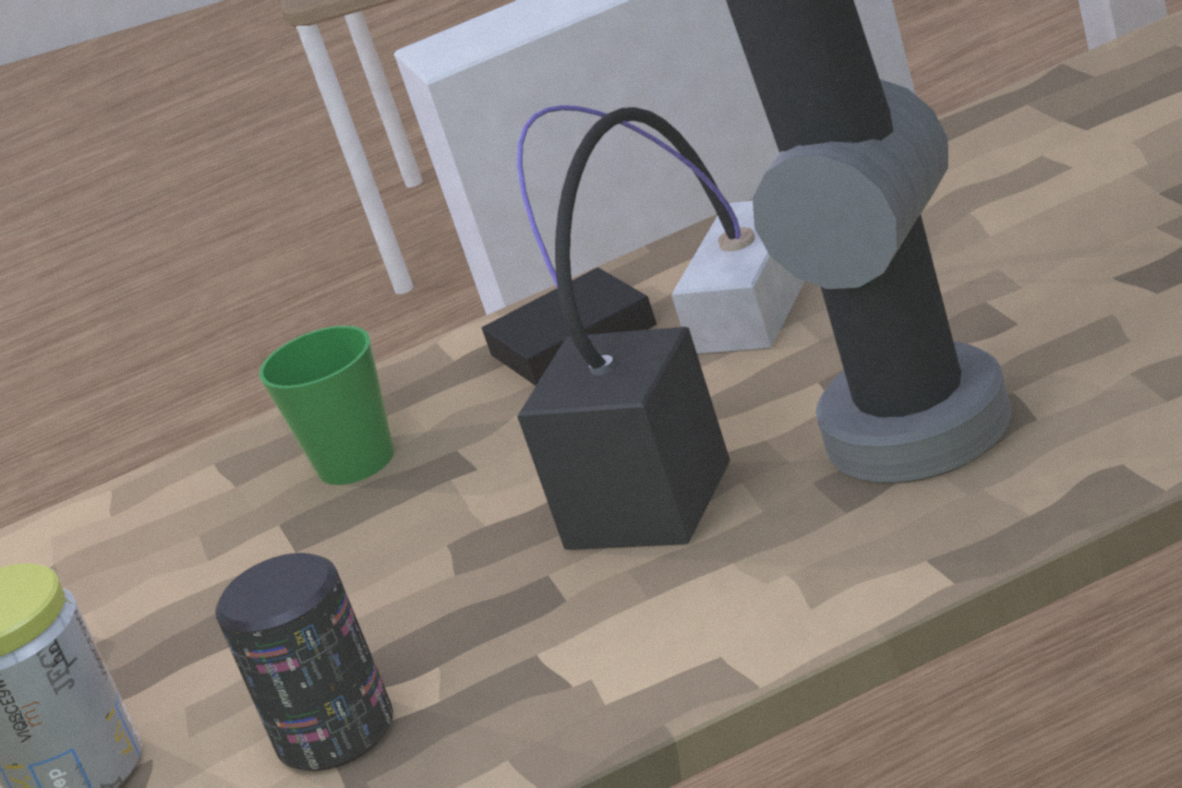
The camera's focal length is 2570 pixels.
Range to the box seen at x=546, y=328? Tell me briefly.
It's roughly 1.85 m from the lens.
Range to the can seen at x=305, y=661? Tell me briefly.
It's roughly 1.46 m from the lens.
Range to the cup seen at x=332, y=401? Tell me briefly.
It's roughly 1.75 m from the lens.
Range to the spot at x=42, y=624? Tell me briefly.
It's roughly 1.49 m from the lens.
